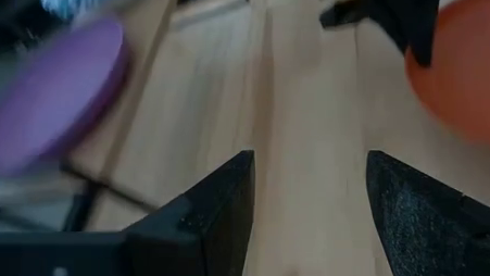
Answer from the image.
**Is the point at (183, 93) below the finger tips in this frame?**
no

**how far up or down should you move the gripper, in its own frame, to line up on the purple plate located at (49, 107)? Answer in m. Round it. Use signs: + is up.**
-0.07

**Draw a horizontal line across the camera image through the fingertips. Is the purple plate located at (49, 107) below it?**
no

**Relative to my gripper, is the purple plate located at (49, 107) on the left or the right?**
left

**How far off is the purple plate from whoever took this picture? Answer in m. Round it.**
0.38

